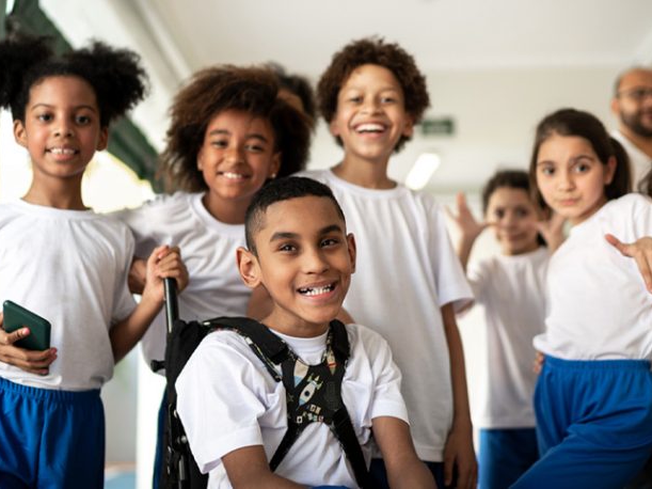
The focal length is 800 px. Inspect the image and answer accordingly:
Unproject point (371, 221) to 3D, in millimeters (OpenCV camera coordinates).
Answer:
(126, -63, 2175)

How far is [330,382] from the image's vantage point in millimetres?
1678

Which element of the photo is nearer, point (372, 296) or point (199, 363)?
point (199, 363)

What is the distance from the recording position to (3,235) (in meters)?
1.98

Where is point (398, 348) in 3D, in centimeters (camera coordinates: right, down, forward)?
(19, 27, 209)

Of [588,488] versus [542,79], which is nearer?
[588,488]

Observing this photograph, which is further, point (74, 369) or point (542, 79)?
point (542, 79)

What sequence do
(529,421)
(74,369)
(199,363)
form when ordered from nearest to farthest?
(199,363) < (74,369) < (529,421)

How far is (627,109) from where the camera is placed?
12.2 feet

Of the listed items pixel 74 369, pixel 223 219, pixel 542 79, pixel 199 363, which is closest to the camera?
pixel 199 363

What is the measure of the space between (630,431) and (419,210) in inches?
32.0

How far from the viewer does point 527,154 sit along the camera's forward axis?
265 inches

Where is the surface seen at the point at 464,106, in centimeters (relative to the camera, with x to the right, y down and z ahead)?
(114, -114, 655)

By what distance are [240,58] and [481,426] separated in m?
4.04

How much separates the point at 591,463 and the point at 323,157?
536 centimetres

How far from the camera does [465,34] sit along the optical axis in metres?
5.80

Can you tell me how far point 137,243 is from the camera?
226 cm

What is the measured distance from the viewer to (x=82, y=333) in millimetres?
2005

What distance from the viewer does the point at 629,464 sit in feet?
6.90

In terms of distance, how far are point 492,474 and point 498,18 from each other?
3.45 meters

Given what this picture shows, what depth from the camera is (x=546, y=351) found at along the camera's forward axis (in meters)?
2.33

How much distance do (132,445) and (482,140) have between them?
364cm

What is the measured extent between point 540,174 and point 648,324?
0.58 metres
